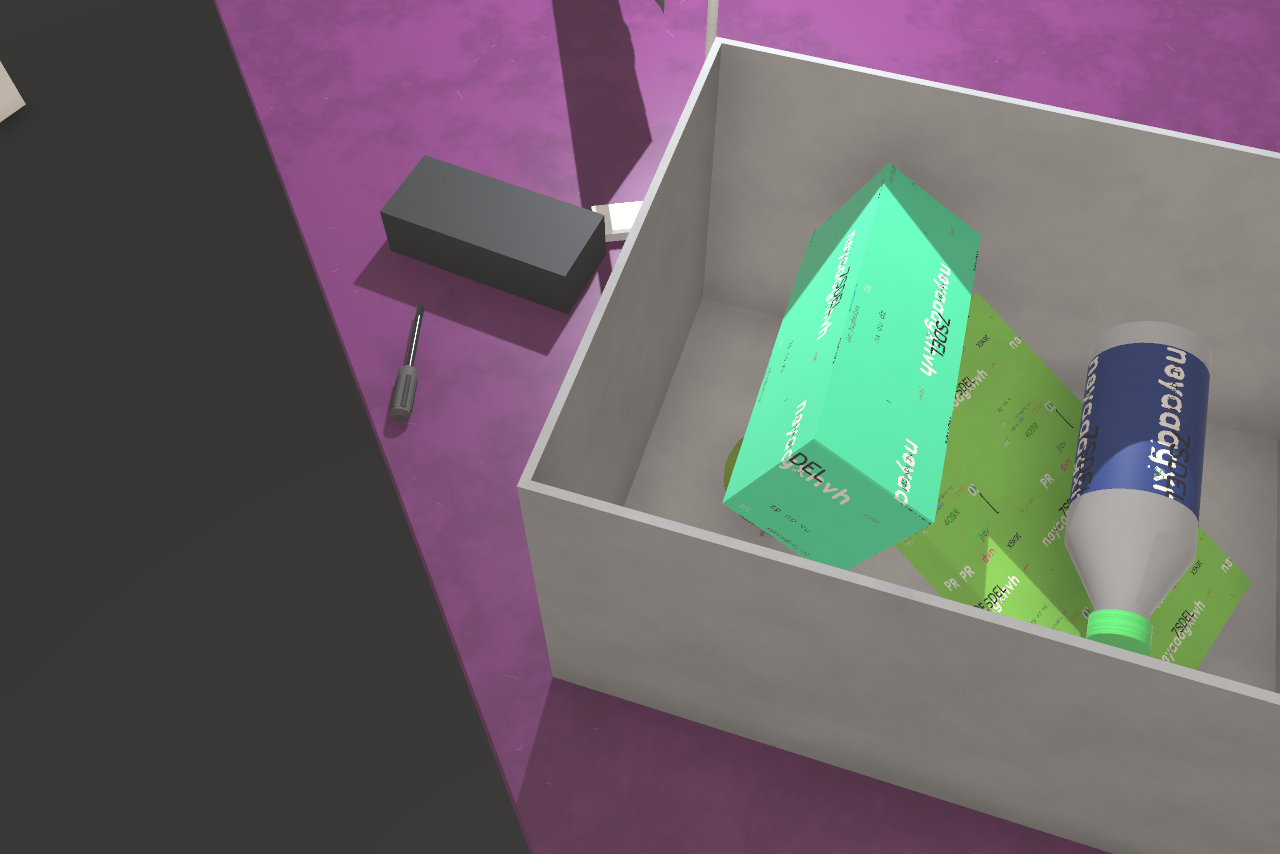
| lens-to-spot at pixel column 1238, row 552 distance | 67.6 centimeters |
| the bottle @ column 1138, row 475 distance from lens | 56.3 centimeters |
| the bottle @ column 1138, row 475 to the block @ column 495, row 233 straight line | 44.0 centimeters |
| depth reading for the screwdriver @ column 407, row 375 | 73.4 centimeters |
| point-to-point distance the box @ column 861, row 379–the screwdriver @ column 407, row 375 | 34.5 centimeters |
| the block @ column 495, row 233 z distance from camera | 76.8 centimeters |
